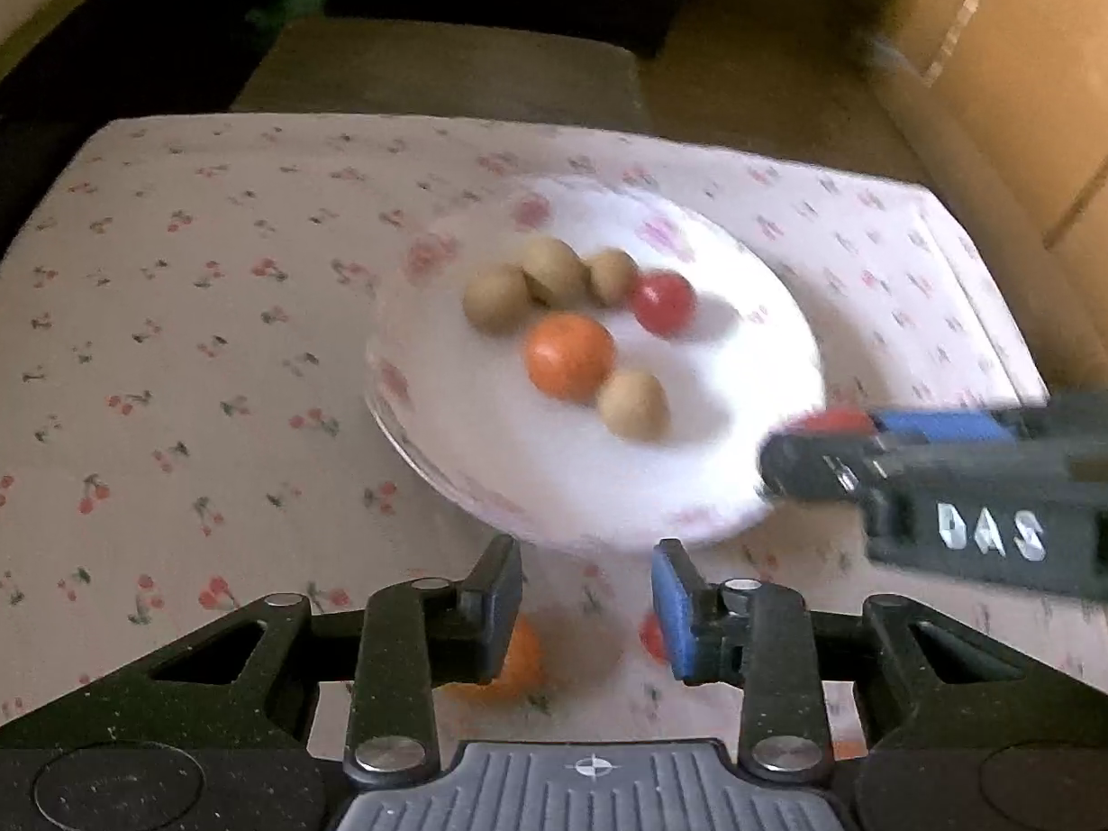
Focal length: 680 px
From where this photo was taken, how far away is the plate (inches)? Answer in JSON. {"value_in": 9.6}
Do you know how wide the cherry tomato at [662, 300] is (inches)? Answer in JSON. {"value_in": 1.1}
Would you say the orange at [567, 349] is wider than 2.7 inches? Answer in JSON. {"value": false}
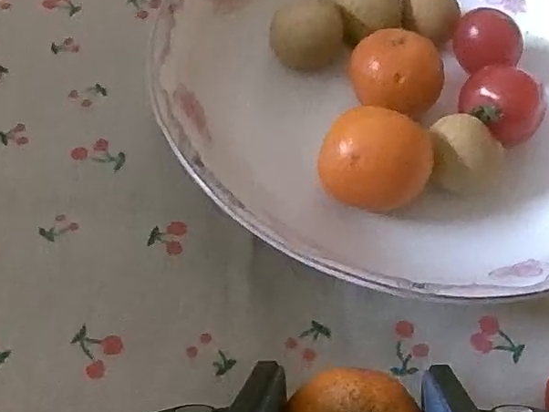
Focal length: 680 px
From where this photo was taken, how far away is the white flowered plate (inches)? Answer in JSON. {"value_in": 8.9}
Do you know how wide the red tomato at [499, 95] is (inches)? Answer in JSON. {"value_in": 1.2}
